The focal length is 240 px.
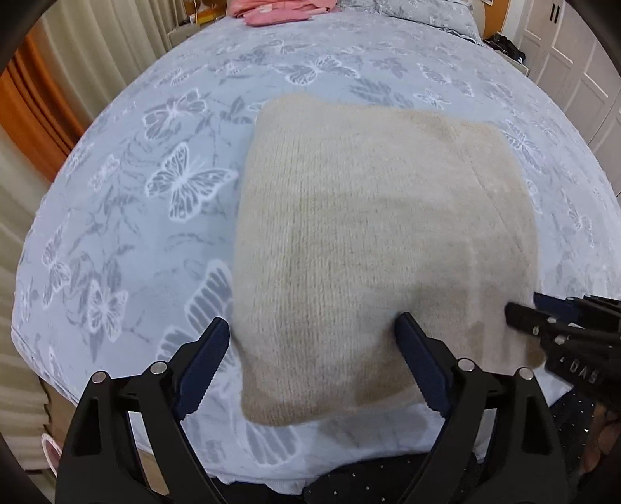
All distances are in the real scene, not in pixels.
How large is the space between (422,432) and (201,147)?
1.149ft

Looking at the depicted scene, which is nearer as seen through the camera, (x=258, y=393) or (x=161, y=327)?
(x=258, y=393)

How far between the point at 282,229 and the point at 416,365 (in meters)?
0.09

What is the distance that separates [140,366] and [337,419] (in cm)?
16.2

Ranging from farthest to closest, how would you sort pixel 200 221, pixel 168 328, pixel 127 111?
pixel 127 111 → pixel 200 221 → pixel 168 328

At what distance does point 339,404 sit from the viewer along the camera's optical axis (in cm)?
10.0

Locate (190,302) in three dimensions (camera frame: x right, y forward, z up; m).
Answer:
(-0.094, 0.169, -0.040)

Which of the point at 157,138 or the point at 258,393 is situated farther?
the point at 157,138

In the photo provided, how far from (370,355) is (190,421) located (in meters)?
0.15

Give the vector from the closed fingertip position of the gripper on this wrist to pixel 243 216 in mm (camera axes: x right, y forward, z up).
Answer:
(-39, 5, 56)

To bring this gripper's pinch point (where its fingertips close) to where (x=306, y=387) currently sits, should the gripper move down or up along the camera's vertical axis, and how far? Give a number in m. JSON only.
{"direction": "down", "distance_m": 0.029}

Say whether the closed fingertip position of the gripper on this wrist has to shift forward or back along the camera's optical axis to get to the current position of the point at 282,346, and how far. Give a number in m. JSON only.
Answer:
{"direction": "back", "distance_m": 0.028}

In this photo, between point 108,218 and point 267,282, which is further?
point 108,218

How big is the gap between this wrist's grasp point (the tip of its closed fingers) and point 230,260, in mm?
86

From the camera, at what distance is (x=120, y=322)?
0.521 ft

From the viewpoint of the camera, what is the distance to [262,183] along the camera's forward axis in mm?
139

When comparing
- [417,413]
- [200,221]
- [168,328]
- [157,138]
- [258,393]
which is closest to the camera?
[258,393]

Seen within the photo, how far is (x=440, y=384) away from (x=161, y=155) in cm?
33.5

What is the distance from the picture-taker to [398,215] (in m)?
0.13

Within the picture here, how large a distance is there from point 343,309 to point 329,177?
7.7cm

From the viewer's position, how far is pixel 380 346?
0.11 metres

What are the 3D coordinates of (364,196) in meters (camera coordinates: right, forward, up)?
(0.032, 0.133, 0.032)

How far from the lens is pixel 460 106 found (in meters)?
0.29

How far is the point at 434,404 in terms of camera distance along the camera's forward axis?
64 mm

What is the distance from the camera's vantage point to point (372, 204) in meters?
0.13

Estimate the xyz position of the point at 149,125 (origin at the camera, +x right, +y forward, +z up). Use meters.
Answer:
(-0.257, 0.277, 0.203)

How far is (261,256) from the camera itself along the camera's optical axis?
119 mm
